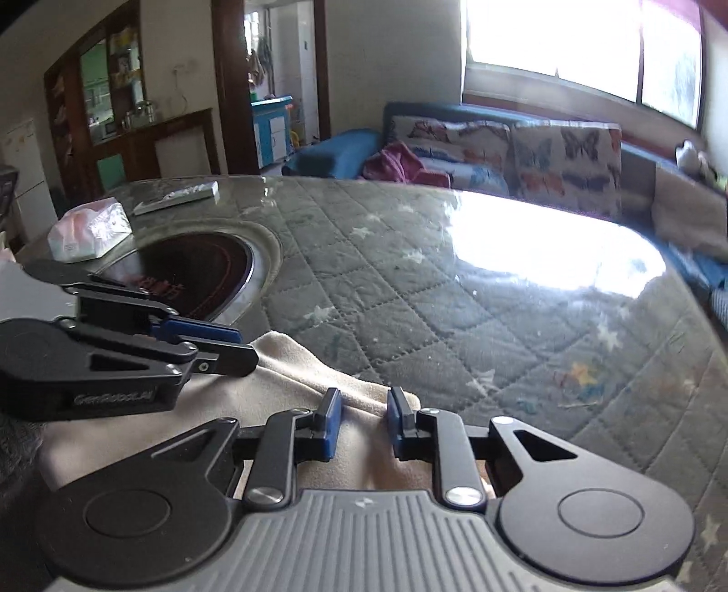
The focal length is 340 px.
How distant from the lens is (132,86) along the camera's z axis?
7.038 feet

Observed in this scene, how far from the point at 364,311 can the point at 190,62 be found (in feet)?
8.94

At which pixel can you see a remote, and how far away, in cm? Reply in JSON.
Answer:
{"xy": [178, 196], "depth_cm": 49.2}

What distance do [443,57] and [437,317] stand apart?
1.89 meters

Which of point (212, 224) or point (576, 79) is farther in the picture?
point (576, 79)

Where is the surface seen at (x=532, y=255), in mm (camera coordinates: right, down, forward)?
(181, -64, 327)

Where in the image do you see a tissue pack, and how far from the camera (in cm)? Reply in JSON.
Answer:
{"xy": [89, 234], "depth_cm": 34.0}

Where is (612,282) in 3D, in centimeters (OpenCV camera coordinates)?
(26.6, -3.5, 29.0)

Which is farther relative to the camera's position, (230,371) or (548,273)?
(548,273)

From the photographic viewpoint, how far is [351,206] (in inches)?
16.92

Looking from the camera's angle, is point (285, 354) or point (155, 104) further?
point (155, 104)

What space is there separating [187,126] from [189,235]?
2.18 metres

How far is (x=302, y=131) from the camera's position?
3797 mm

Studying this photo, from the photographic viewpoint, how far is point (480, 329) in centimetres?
24.1

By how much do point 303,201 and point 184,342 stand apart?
345mm

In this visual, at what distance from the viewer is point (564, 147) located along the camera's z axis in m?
1.31

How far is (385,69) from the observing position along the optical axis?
156.4 cm

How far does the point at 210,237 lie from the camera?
1.269 ft

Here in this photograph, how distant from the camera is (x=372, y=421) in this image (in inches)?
5.66
